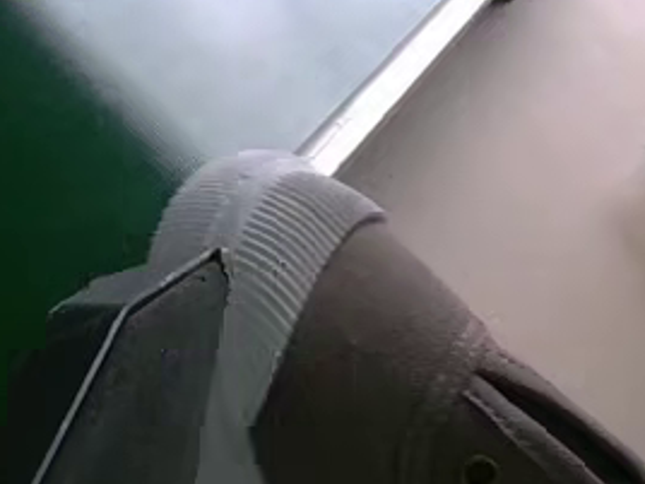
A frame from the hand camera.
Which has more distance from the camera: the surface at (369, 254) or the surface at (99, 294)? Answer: the surface at (369, 254)
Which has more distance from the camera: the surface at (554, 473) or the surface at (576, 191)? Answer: the surface at (576, 191)
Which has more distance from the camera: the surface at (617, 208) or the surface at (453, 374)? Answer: the surface at (617, 208)
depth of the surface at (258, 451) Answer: 0.140 meters
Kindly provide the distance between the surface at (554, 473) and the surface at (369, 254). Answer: 0.043 meters
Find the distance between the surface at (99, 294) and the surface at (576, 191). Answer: 0.322 meters
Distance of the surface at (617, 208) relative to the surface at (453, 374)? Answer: 0.280 meters
